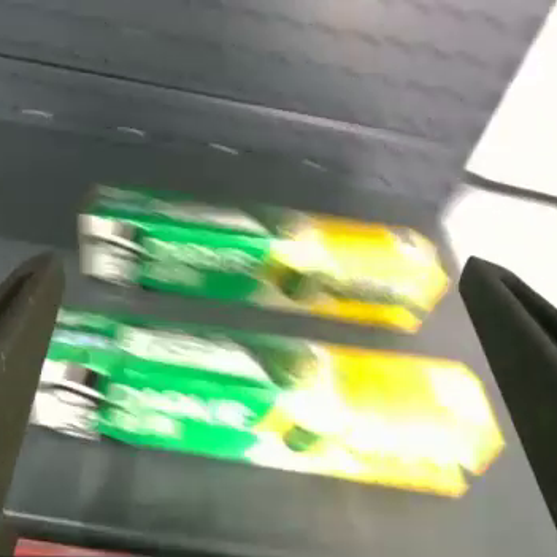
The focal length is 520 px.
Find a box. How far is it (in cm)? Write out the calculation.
Pixel: (364, 414)
Endpoints: (261, 466), (281, 337)
Size in the image = √((281 − 261)² + (466 − 337)²) = 131 px
Physical size ≈ 6.0 cm
Depth = focal length × physical size / size in the image = 520 × 6.0 / 131 = 23.8 cm
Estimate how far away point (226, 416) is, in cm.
22.0
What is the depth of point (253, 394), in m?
0.21
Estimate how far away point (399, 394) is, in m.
0.22
